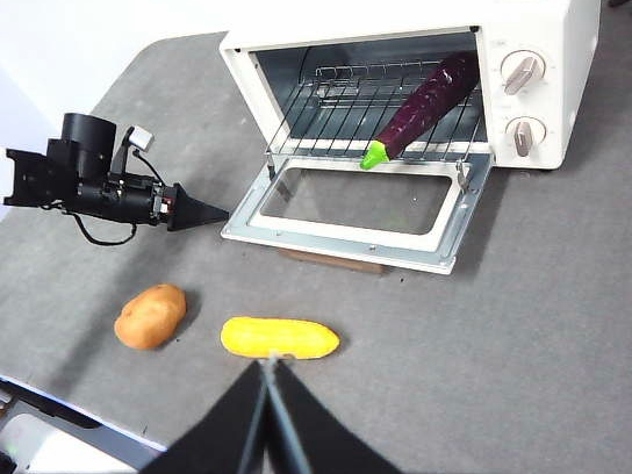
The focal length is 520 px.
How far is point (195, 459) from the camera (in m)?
0.082
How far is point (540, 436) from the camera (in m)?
0.434
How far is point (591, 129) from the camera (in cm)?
58.7
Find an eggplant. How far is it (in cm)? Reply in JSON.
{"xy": [423, 105], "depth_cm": 54.6}
